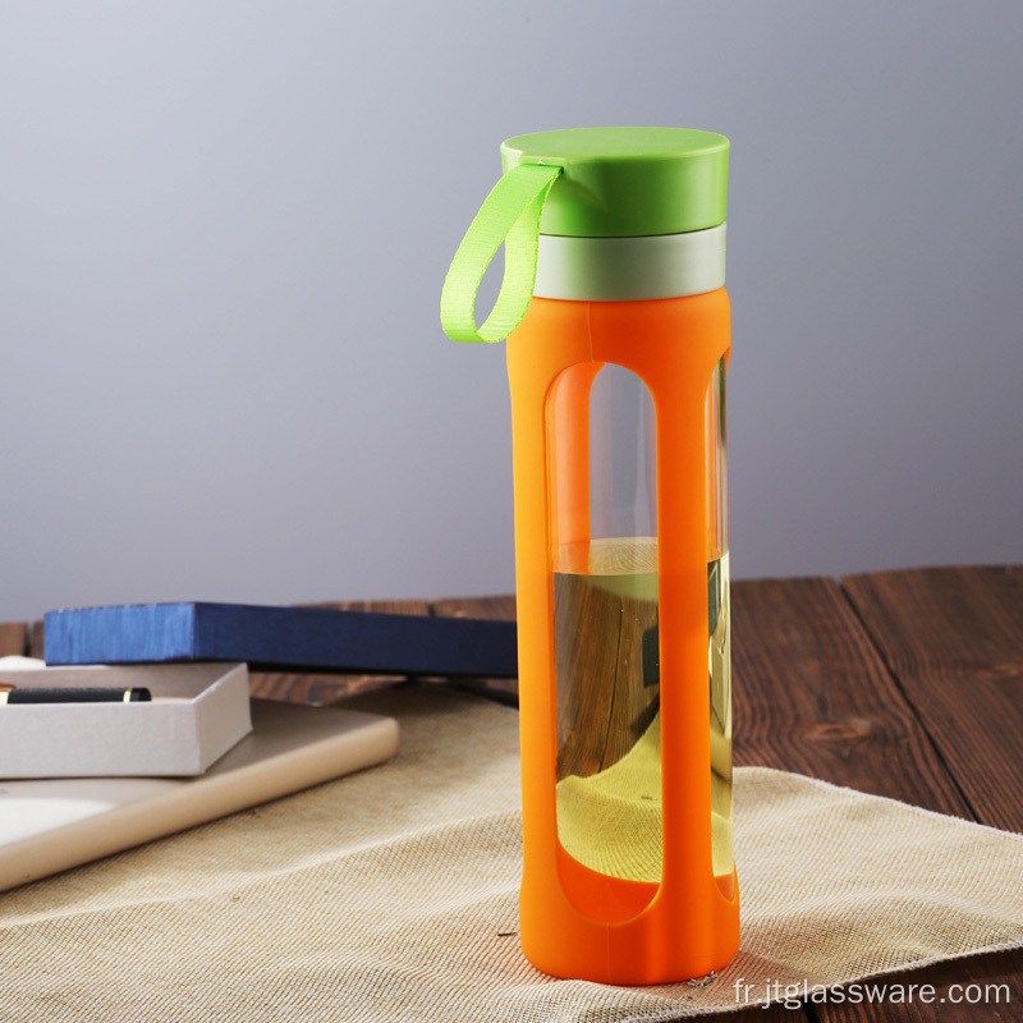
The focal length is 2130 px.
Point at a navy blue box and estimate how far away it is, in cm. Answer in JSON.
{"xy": [283, 638], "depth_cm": 77.9}
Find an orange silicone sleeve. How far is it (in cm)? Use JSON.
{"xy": [554, 881], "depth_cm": 61.0}
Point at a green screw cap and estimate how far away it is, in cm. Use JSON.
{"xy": [627, 179], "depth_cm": 56.1}
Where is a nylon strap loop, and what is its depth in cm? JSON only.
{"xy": [484, 246], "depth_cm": 55.2}
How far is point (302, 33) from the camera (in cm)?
112.9
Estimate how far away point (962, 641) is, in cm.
92.6
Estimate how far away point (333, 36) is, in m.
1.13
